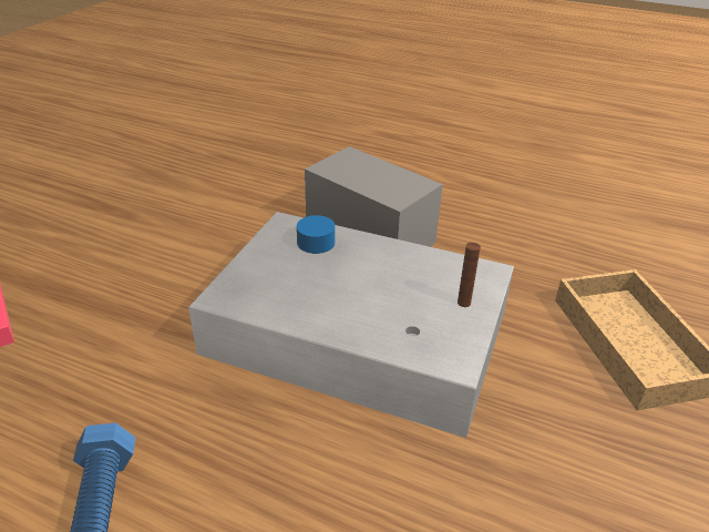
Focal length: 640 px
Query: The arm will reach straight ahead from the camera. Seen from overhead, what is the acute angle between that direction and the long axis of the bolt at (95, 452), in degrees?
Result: 10
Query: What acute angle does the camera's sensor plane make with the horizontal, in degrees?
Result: 53
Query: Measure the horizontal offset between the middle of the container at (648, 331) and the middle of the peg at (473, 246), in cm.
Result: 8.5
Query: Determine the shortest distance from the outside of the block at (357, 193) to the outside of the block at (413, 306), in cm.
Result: 1.0
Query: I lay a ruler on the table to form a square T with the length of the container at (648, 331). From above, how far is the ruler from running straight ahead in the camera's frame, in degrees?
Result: 77
